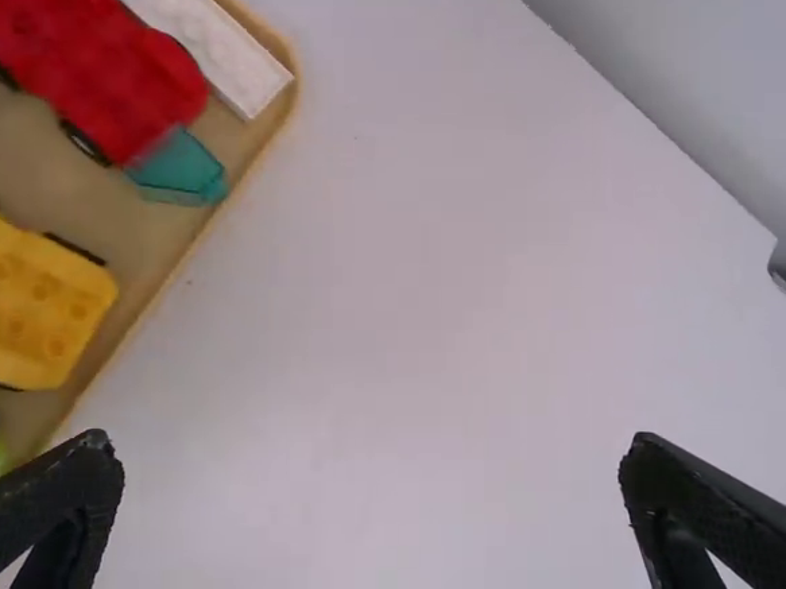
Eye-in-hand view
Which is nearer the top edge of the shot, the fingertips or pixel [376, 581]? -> the fingertips
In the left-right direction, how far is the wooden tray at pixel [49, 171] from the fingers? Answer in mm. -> left by 144
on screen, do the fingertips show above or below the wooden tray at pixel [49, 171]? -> below
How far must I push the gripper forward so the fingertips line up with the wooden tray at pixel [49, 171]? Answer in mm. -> 162
